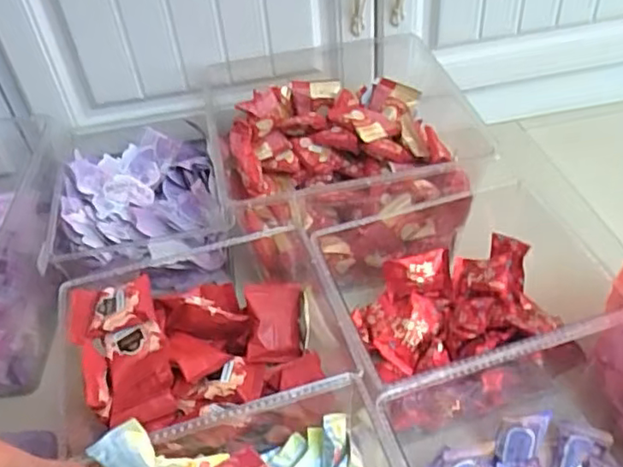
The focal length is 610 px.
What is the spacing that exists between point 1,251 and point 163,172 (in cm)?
22.4

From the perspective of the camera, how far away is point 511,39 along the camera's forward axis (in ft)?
2.886

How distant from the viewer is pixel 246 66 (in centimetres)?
83.3

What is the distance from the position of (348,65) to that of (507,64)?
0.788 ft

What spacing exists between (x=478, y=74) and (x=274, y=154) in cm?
34.0

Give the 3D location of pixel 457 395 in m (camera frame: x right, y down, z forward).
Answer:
(0.152, 0.169, 0.634)

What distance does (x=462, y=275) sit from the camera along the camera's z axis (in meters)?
0.696

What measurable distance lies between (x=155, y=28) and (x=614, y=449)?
0.709 meters

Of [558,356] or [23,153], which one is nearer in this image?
[558,356]

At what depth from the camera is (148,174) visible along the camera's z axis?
0.782 metres

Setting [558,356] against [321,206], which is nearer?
[558,356]

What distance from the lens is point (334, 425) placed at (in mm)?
516

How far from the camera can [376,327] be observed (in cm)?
68.6

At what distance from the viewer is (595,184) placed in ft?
3.440

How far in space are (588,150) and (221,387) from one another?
2.436 feet

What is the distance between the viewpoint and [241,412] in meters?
0.492

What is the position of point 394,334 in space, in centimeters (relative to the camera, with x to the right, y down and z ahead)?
(9.1, 11.1, 66.8)

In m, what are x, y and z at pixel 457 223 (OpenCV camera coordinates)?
(0.175, -0.012, 0.729)

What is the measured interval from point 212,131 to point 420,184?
0.307 m

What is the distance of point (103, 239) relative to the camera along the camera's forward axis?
71.1 centimetres
